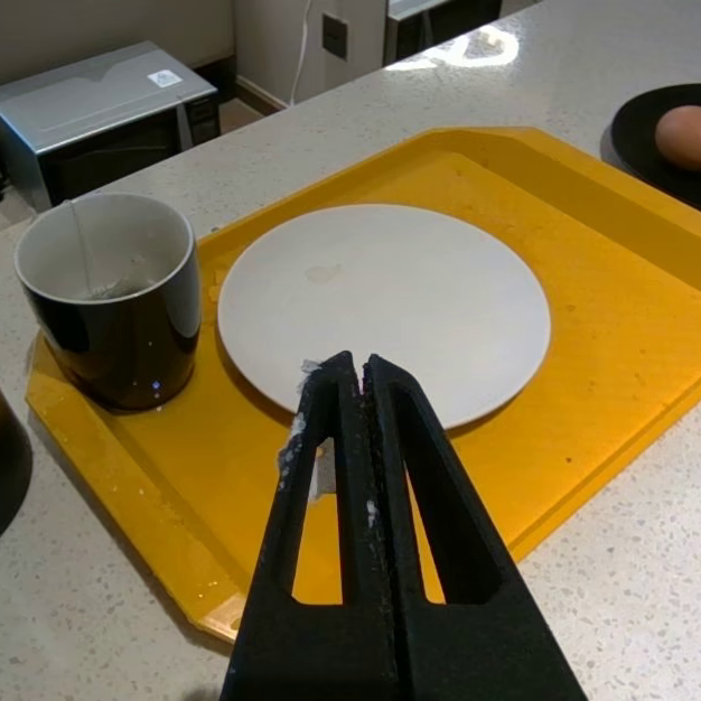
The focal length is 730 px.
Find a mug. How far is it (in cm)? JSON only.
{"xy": [104, 255], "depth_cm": 40.6}
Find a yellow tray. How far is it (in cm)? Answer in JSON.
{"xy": [662, 306], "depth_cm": 47.8}
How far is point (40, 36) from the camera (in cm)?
180.3
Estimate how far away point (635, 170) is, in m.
0.55
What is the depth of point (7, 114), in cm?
171.9
